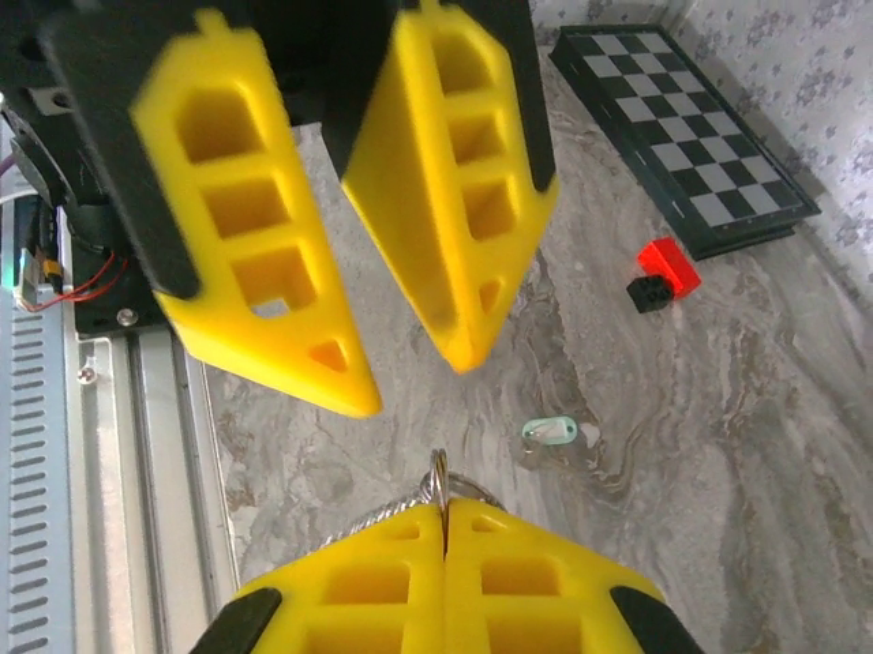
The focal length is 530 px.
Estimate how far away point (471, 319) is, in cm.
9.8
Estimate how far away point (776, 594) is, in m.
0.422
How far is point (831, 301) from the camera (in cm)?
61.6
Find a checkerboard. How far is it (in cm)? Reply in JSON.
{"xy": [714, 180], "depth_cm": 60.6}
